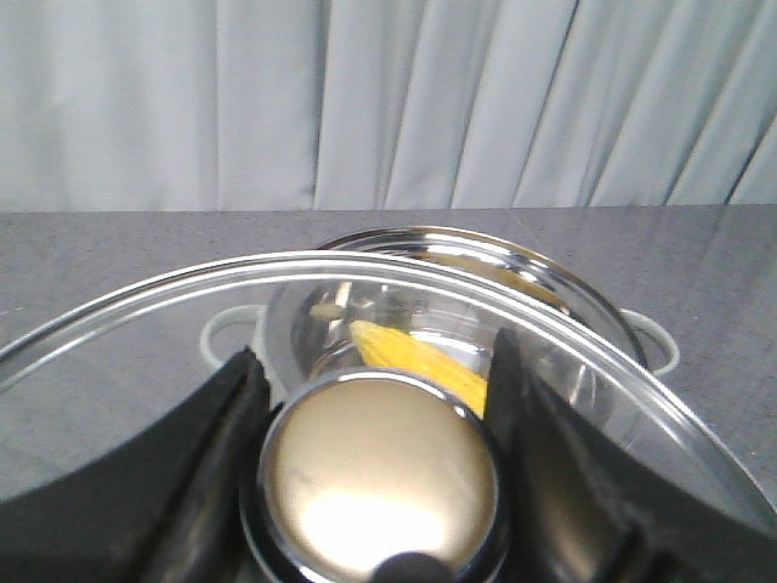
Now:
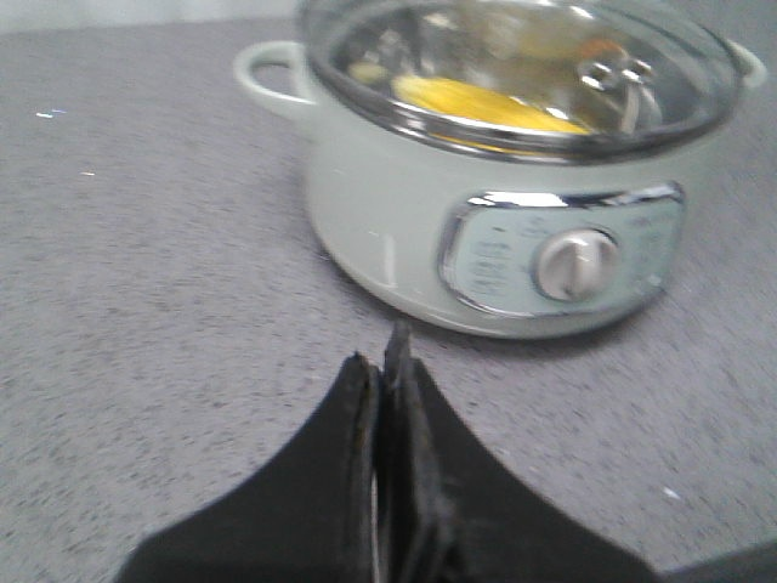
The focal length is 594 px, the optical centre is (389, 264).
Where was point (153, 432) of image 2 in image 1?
out of view
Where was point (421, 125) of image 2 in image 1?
hidden
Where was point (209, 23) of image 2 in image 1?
[184, 214]
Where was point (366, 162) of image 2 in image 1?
hidden
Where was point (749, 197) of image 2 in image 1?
hidden
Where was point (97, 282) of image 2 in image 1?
hidden
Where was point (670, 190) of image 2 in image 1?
hidden
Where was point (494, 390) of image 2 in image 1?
out of view
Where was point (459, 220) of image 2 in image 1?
hidden
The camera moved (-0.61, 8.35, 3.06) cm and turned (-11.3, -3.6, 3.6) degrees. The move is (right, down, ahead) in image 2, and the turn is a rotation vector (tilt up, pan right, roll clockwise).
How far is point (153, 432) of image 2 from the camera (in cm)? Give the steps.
Match in image 1: out of view, so can't triangulate
Estimated depth: about 30.0 cm
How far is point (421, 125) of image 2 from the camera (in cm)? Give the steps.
Match in image 1: hidden, so can't triangulate
Estimated depth: about 25.9 cm
